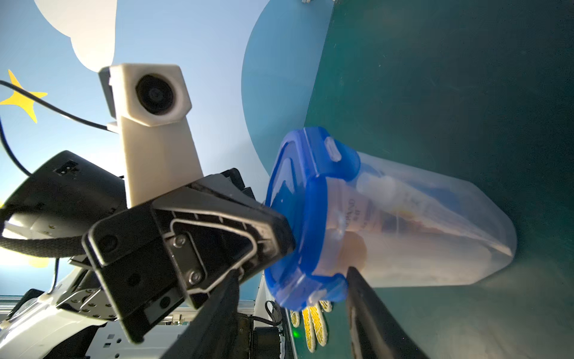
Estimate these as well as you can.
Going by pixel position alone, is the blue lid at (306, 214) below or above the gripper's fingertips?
above

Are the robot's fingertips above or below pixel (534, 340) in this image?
above

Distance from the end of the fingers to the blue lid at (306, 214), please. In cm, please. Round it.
3

